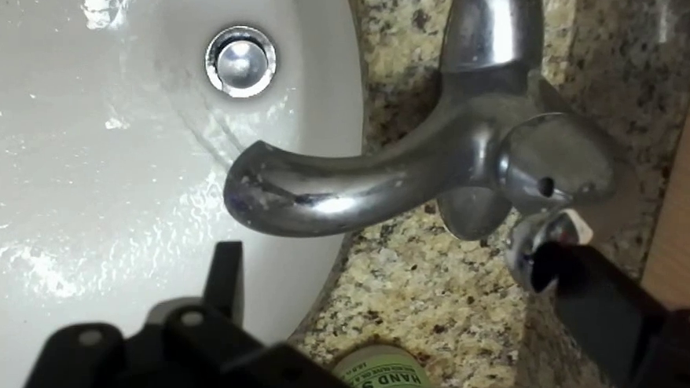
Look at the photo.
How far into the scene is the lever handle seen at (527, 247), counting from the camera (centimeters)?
about 16.4 cm
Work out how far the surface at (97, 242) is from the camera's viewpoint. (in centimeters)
about 42.1 cm
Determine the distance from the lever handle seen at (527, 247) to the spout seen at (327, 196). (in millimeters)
about 88 mm
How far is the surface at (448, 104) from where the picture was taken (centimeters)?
about 26.8 cm
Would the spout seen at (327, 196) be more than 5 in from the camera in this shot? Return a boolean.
true
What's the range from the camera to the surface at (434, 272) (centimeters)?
about 36.3 cm
